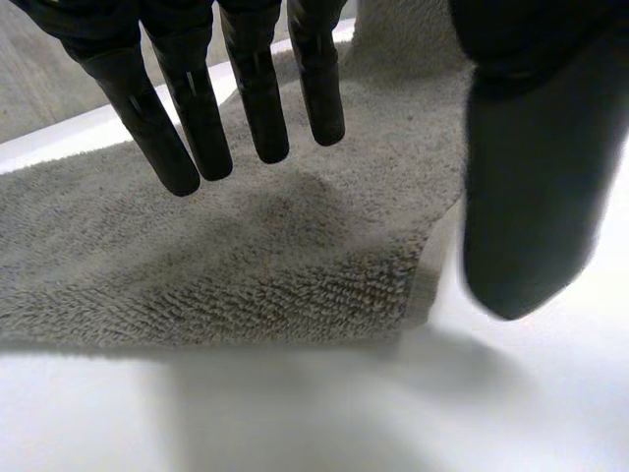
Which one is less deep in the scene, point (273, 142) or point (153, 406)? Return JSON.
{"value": "point (153, 406)"}
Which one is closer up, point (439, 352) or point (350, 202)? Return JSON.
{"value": "point (439, 352)"}
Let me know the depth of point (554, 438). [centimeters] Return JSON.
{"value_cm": 9.5}
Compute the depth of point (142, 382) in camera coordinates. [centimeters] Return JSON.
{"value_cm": 12.6}
